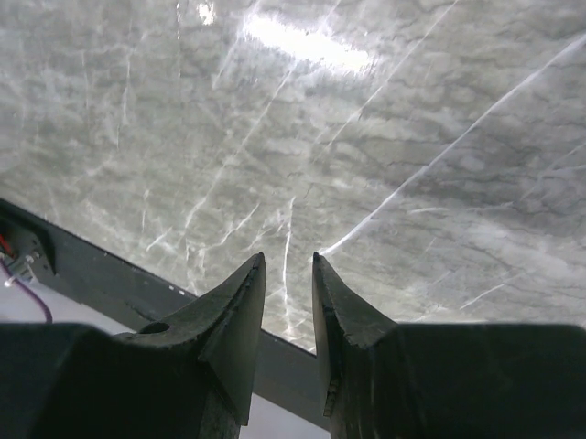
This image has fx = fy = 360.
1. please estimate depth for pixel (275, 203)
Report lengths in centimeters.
Approximately 21.6 centimeters.
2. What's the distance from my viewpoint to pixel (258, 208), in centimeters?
Estimated at 22.4 centimeters.
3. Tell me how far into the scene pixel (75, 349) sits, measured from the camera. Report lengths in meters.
About 0.033 meters.
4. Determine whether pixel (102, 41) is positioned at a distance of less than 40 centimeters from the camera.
yes
